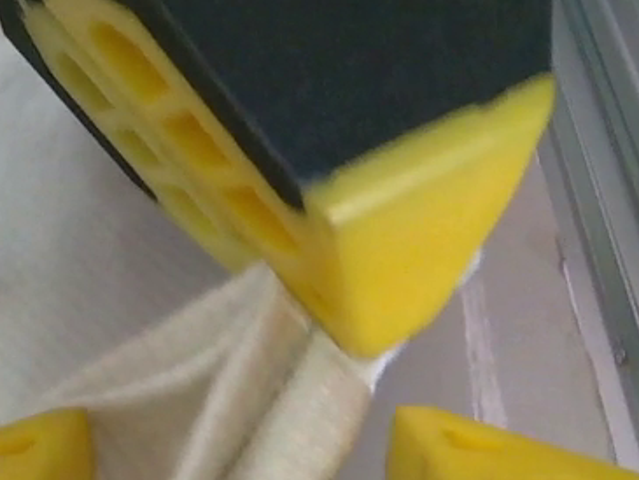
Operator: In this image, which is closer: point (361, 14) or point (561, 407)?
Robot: point (361, 14)
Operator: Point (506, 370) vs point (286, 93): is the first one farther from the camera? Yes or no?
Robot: yes
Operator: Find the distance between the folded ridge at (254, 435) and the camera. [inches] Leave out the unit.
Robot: 3.3
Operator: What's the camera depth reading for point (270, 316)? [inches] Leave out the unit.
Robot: 3.4
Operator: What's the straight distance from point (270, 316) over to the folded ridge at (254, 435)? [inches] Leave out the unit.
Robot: 0.6
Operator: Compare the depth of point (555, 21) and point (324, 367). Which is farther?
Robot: point (555, 21)
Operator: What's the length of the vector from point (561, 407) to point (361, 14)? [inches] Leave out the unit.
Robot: 4.3
